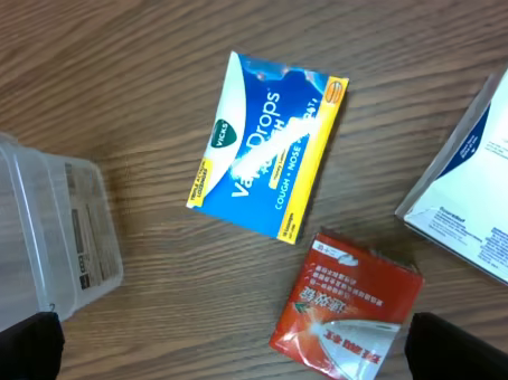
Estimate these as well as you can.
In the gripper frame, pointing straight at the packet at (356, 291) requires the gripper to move down.
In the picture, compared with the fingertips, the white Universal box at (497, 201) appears higher.
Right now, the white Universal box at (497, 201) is 187mm from the gripper tips.
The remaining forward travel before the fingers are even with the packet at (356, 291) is 114mm.
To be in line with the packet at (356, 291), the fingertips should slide 80mm to the right.
